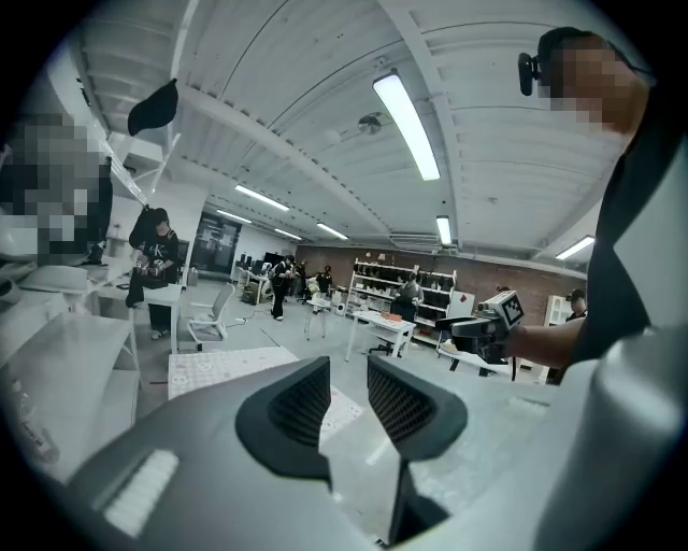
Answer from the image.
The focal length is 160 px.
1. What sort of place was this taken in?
It looks like a large indoor workshop or lab with white tables and shelving.
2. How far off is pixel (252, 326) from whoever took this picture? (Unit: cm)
Around 247 centimeters.
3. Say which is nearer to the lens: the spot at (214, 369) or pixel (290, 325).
The spot at (214, 369).
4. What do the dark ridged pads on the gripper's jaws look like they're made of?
Black rubber or soft plastic
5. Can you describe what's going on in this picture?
A wide fisheye view looks past a gripper's two dark jaws into a large room where several people are standing around at work tables. A person in a dark cap on the right is holding a device, and there are white tables, a chair and shelves further back. Long bright lights hang from a pale ceiling.
